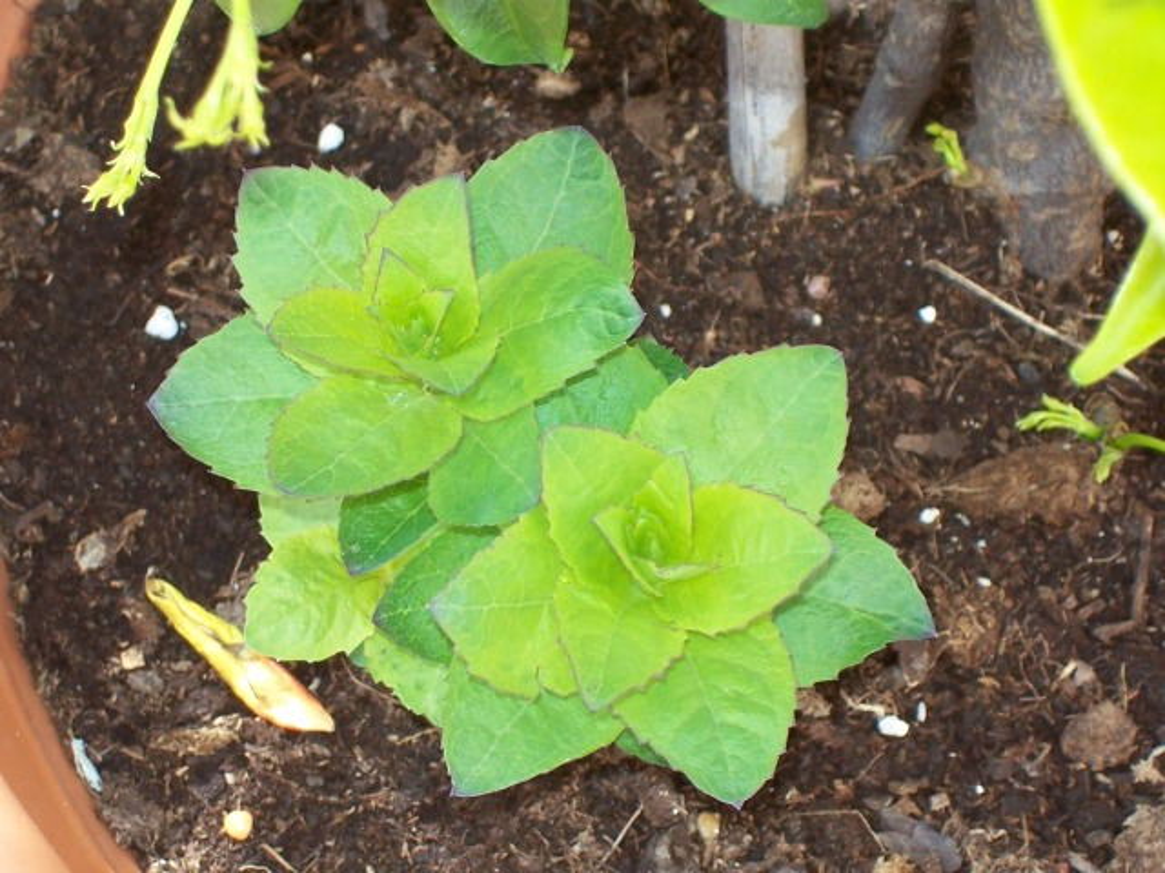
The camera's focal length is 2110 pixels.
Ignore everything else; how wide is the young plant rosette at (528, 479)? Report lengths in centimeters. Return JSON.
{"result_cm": 9.7}
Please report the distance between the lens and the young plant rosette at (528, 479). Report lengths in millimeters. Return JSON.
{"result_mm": 373}
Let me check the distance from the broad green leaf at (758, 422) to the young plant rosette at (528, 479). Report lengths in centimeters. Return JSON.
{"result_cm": 4.2}
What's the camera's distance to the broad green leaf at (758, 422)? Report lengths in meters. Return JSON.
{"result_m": 0.378}
